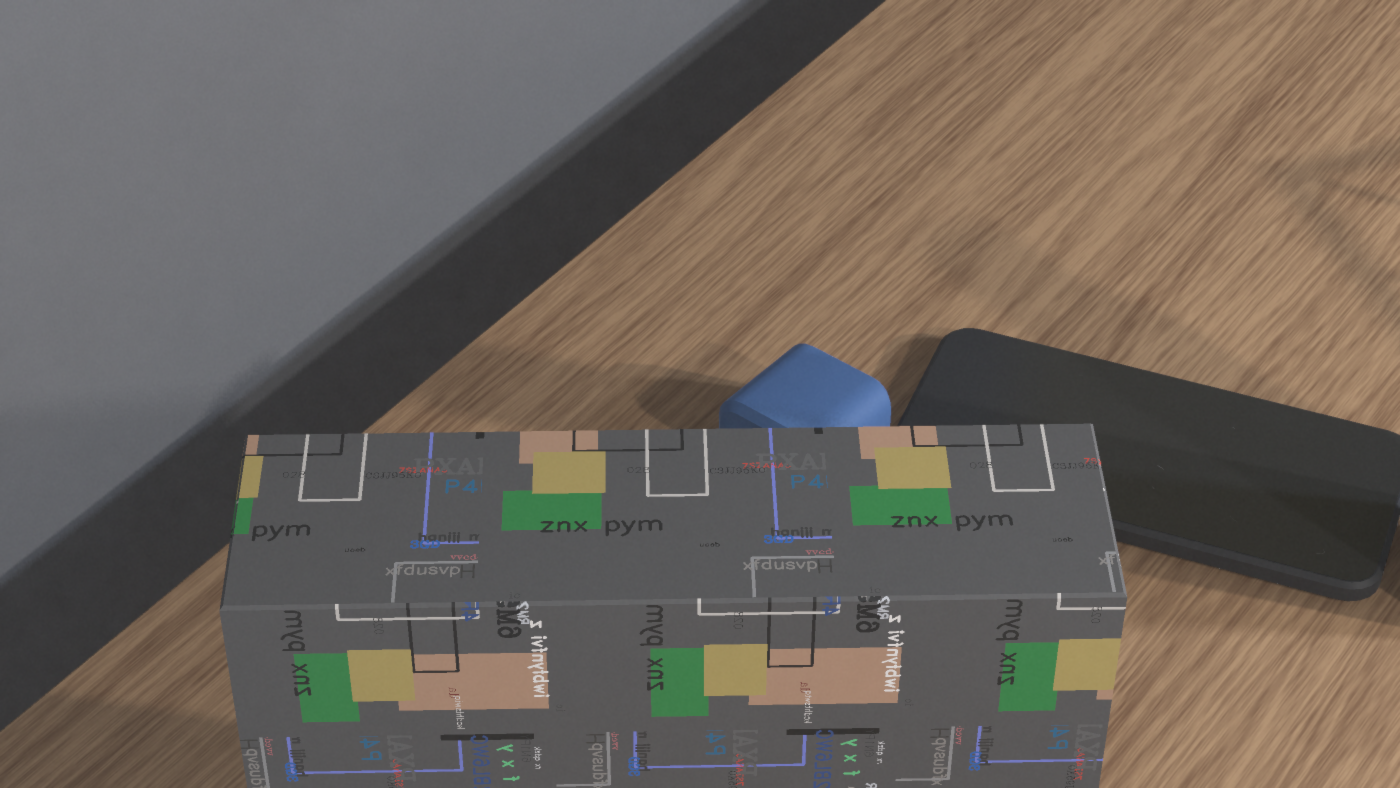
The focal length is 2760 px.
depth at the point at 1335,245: 37.7 inches
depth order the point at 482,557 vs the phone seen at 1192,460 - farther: The phone seen at 1192,460
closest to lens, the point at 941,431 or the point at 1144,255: The point at 941,431
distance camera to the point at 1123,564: 33.0 inches
